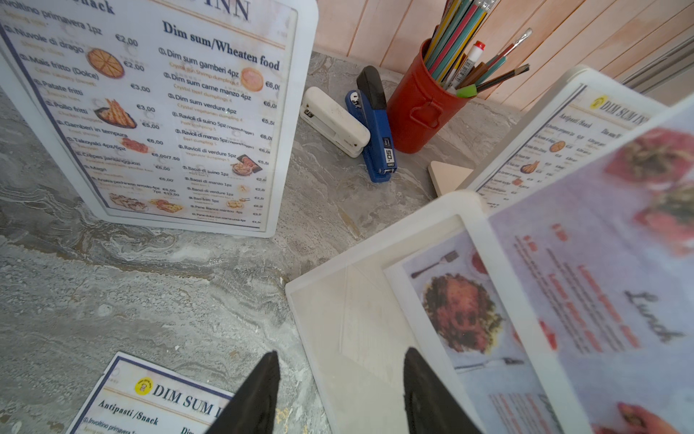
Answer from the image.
(1) Check whether the pinkish SPECIAL MENU sheet at column 596, row 238 sits less than 23 cm away from the jaw tips. Answer yes or no.
Solution: yes
(2) What is the distance that the fingertips are from the blue stapler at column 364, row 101? Answer in centimeters. Number only.
Solution: 33.2
(3) Quick check: fingertips to the red pen pot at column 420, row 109, along the approach axis, how far? Answer in centimeters. Number only.
Solution: 28.9
(4) What's the left-right separation from the fingertips to the red pen pot? Answer in centimeters.
Solution: right by 10.6
